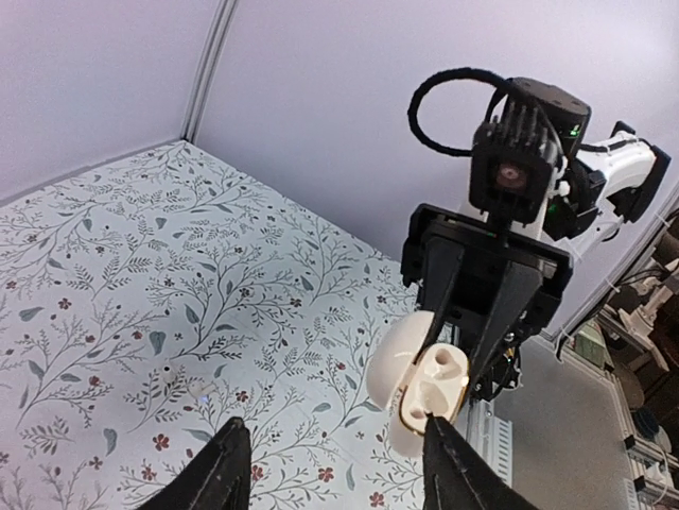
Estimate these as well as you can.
> Where along the depth axis is the spot at pixel (451, 483), counting from the camera (centimetres)? No need to be exact.
Roughly 7 cm.
> In this image, which is closer: the spot at pixel (552, 114) or the spot at pixel (542, 72)?
The spot at pixel (552, 114).
> Depth of the spot at pixel (75, 184) from the viewer (centimetres)? No need to be exact.
Roughly 50 cm.
> depth check: the spot at pixel (313, 431) vs the spot at pixel (551, 460), which is farther
The spot at pixel (551, 460).
> What is the distance between the spot at pixel (552, 114) and the spot at pixel (199, 406), measured point to point (centimetres)? No need to be exact.
Roughly 40 cm.
> In this picture, how far from the camera is the spot at pixel (199, 406) (centimetres)? No need to be exact.
Roughly 33 cm.
> Let me check the distance from the spot at pixel (313, 431) to the spot at pixel (451, 483). Use centimetres. No need to be exact.
Roughly 33 cm.
